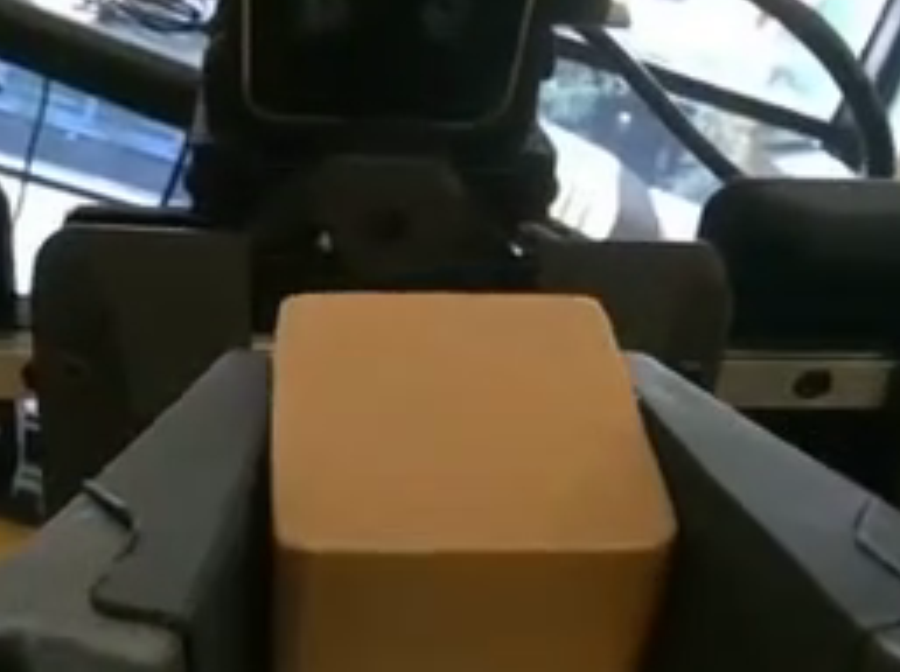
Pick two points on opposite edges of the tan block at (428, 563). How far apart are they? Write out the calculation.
Physical size: about 2.8 cm
Edges: (278, 563), (663, 563)
Apparent size = 663 - 278 = 385 px
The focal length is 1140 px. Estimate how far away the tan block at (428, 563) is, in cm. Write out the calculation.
Depth = focal length * physical size / apparent size = 1140 * 2.8 / 385 = 8.3 cm
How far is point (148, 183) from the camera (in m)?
2.985
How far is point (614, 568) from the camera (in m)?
0.080
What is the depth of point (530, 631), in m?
0.083
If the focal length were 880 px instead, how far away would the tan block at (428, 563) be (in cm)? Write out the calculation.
Depth = focal length * physical size / apparent size = 880 * 2.8 / 385 = 6.4 cm
